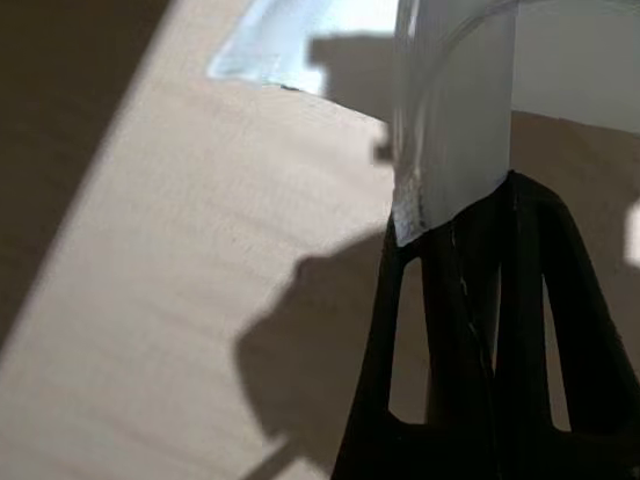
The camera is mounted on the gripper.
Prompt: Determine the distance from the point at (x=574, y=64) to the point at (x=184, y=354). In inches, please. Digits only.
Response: 5.0

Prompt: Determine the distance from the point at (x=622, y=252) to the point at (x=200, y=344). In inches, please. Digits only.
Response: 4.5

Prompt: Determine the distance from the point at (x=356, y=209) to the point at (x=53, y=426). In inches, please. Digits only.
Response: 4.2

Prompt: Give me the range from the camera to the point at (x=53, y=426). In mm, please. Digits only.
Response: 225

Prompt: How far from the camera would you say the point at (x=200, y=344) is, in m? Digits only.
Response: 0.210

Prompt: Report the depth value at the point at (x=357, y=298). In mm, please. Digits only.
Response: 199

